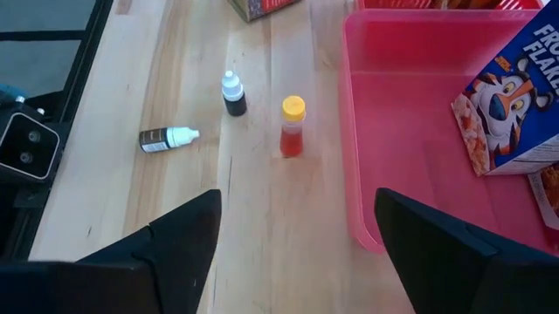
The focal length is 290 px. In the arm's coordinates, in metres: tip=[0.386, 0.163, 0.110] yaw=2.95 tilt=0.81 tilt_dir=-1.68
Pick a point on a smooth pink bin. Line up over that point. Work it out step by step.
Smooth pink bin: at (417, 51)
Where the gripper would land: (306, 247)
Offset right in the picture ≈ 0.108 m
Offset up in the picture ≈ 0.166 m
Picture right, in the arm's axes = (cos(yaw), sin(yaw)) = (cos(2.95), sin(2.95)) = (-0.982, 0.190)
Picture up, in the arm's axes = (-sin(yaw), cos(yaw)) = (-0.190, -0.982)
Move = offset right × picture right + offset up × picture up = 0.108 × (-0.982, 0.190) + 0.166 × (-0.190, -0.982) = (-0.138, -0.142) m
New position = tip + move = (0.386, 0.163) + (-0.138, -0.142) = (0.248, 0.021) m
Length of the move = √((-0.138)² + (-0.142)²) = 0.198 m
Lined up before the move (within 0.02 m)? 0.198 ≥ 0.02, so no
